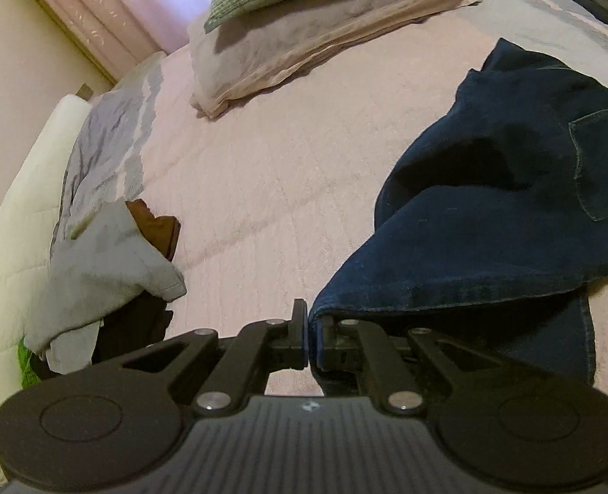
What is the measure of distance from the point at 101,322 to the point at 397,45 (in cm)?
76.0

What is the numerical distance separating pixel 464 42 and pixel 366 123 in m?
0.284

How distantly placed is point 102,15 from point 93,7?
0.074m

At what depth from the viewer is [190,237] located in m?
0.548

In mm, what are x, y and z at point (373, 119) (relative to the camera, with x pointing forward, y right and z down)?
(488, 111, -203)

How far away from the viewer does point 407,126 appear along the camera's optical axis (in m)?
0.452

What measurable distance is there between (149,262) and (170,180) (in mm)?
232

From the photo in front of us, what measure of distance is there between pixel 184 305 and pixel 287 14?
610mm

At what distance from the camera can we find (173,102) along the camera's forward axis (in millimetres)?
857

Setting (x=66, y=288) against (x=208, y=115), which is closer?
(x=66, y=288)

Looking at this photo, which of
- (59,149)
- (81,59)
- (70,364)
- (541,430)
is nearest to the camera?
(541,430)

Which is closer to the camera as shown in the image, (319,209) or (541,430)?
(541,430)

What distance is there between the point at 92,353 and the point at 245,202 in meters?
0.360

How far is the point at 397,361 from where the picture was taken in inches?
3.09

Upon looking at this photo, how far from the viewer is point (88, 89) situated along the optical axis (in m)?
1.283

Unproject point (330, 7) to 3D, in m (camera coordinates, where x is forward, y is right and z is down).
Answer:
(0.561, 0.052, -0.506)

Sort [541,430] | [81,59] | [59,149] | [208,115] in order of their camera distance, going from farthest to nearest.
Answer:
1. [81,59]
2. [59,149]
3. [208,115]
4. [541,430]

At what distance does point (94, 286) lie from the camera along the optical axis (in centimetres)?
46.9

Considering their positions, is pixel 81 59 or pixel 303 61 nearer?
pixel 303 61

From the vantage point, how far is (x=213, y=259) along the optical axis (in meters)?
0.499

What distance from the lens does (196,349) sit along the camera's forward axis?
8.5cm

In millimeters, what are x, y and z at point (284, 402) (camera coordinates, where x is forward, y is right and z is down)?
(64, -4, 33)

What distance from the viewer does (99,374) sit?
6.5 centimetres
